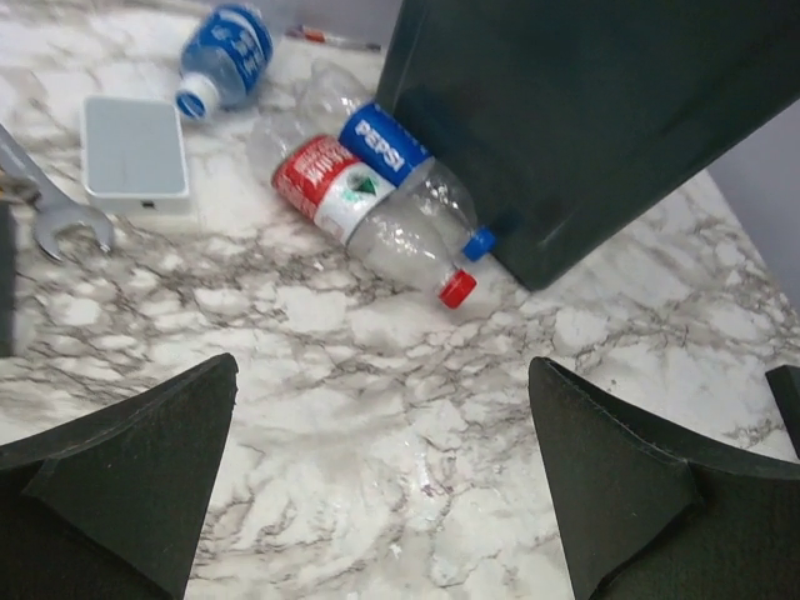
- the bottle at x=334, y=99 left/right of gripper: Left
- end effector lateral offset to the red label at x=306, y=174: Left 7.1 centimeters
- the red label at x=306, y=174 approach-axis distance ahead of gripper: 25.2 centimeters
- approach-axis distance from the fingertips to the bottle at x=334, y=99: 35.3 centimeters
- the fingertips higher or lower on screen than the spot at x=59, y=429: Higher
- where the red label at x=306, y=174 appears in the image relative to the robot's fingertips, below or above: Above
